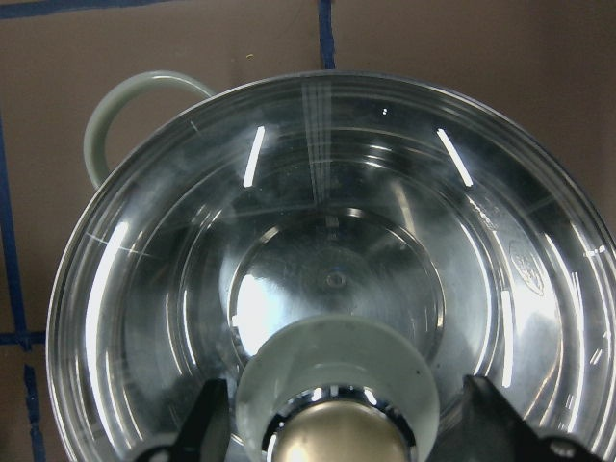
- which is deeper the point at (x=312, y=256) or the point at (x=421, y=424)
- The point at (x=312, y=256).
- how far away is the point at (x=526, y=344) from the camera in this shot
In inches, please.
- 9.0 in.
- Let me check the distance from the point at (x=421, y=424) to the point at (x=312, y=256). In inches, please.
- 5.8 in.
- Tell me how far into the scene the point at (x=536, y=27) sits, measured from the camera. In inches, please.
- 11.5 in.
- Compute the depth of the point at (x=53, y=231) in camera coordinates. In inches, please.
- 12.8 in.
